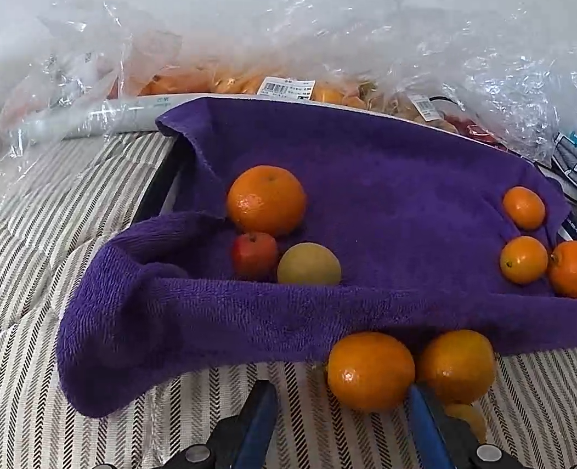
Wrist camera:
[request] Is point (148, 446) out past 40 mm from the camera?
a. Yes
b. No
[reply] a.
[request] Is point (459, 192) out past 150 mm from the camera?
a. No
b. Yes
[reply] b.
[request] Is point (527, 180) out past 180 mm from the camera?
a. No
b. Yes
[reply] b.
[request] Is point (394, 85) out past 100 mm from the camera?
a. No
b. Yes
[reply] b.
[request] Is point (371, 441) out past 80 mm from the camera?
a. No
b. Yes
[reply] b.
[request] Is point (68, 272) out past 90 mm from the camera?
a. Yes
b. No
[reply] a.
